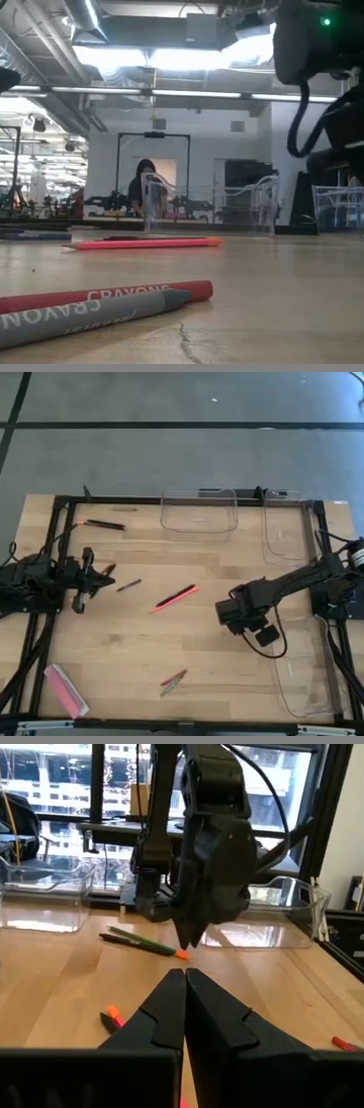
How far away from the viewer does the dark green pencil at column 145, row 940 sit (cm)?
The range from the camera to the dark green pencil at column 145, row 940 is 57.7 cm.

How far back from the lens is point column 116, row 969 (cm)?
The z-distance from the camera to point column 116, row 969 is 49.2 cm.

Find the distance between point column 50, row 1093 and the camera. (in cm)
The picture puts point column 50, row 1093 at a depth of 3.5 cm.

Measured from the camera, is point column 341, row 823 farther than point column 312, row 957? Return a boolean.
True

From this vantage point, how far off is point column 36, row 938 (cm)?
Point column 36, row 938 lies at roughly 56.2 cm from the camera.

Between point column 179, row 1042 and point column 186, row 1001, which is at greater depth?
Comparing point column 179, row 1042 with point column 186, row 1001, the object at greater depth is point column 186, row 1001.

